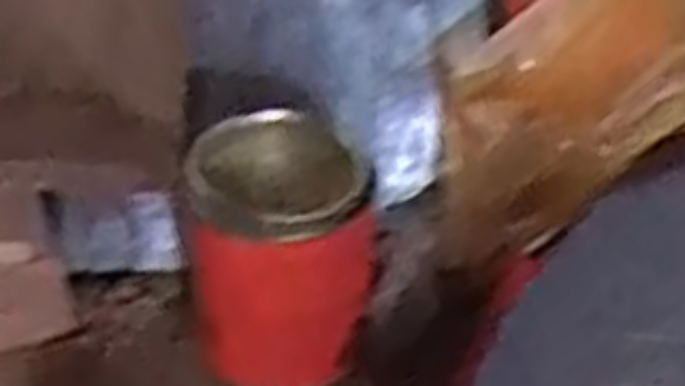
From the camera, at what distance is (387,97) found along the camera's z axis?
0.568 metres

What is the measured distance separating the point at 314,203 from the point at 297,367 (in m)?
0.066

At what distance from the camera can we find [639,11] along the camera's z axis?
1.737ft

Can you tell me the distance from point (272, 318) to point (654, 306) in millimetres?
142

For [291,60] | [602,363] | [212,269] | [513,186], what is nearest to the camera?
[602,363]

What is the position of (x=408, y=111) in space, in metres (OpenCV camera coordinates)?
(0.028, -0.034, 0.571)

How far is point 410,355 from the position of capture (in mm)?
534

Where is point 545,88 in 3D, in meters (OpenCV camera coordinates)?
(0.080, -0.041, 0.528)

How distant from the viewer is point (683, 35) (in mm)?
525

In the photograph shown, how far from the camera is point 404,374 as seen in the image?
53.4 cm

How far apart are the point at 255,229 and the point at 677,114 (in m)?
0.169

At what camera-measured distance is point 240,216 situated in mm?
501

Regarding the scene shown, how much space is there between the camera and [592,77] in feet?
1.733

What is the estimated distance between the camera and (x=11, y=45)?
53.8cm

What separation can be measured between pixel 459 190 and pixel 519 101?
0.157 feet

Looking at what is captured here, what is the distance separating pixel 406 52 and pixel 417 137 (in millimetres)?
36

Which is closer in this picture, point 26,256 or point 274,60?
point 26,256

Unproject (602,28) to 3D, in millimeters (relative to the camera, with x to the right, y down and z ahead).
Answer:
(103, -65, 529)

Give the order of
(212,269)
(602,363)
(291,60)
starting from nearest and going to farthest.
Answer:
(602,363), (212,269), (291,60)

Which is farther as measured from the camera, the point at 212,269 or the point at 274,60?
the point at 274,60

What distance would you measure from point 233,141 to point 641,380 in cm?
18.8

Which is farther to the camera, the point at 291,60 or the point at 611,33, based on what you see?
the point at 291,60

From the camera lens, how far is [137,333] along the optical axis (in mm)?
554
